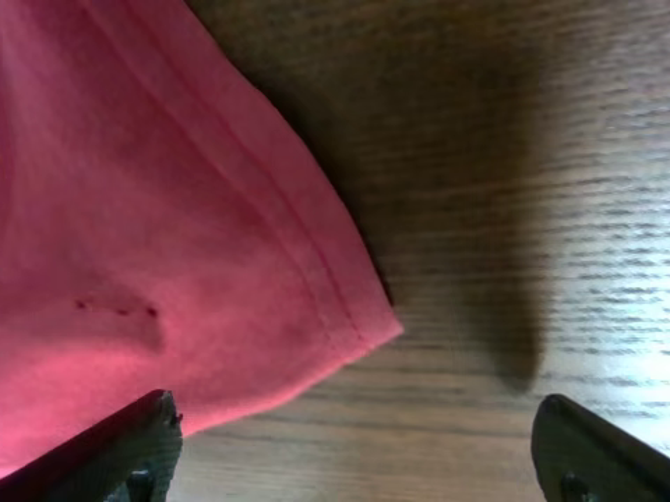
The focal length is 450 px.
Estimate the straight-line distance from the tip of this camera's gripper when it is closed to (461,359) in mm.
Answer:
27

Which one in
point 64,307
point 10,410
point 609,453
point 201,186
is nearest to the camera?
point 609,453

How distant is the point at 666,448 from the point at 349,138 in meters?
0.099

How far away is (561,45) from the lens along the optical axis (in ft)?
0.219

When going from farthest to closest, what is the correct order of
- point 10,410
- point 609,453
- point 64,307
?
point 10,410 > point 64,307 > point 609,453

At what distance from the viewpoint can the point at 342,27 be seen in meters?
0.074

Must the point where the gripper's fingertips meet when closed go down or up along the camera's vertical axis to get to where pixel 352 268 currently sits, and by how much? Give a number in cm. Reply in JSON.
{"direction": "up", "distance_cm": 3.1}

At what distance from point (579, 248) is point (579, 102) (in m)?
0.027

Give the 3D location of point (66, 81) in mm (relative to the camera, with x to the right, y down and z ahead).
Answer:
(-49, -31, 84)

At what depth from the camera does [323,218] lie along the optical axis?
0.290 feet

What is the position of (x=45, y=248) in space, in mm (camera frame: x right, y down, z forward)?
(-65, 0, 104)

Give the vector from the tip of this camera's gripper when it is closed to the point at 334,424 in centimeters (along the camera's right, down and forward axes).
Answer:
(-0.4, 1.3, 2.8)

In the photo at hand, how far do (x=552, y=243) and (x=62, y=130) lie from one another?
0.095m

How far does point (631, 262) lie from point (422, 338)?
0.145ft

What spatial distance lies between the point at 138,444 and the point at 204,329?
3.1 centimetres

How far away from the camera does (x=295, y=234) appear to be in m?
0.090

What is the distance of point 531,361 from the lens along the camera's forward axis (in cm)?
9.7

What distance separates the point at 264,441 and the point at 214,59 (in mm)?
105

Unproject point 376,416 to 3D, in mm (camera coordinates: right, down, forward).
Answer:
(11, 43, 117)

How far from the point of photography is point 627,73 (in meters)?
0.067

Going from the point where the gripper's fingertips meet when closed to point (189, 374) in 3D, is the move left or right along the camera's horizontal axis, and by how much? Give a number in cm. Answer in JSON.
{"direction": "left", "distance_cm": 4.1}

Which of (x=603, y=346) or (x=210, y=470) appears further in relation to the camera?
(x=210, y=470)

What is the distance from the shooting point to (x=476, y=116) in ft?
0.246

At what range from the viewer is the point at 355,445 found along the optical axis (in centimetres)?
12.5

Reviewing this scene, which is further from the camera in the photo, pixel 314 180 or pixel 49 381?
pixel 49 381

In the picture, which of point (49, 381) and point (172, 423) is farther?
point (49, 381)

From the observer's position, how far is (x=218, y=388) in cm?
11.6
